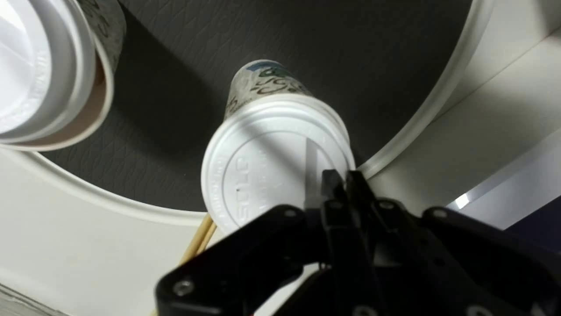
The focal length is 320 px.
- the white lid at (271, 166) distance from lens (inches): 6.8
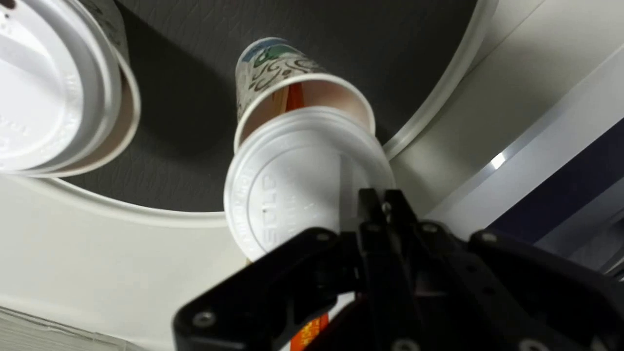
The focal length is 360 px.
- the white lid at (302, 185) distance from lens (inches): 6.8
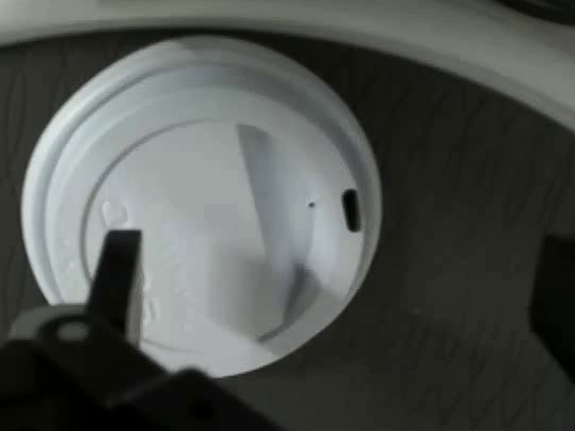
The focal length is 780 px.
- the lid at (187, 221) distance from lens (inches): 7.2
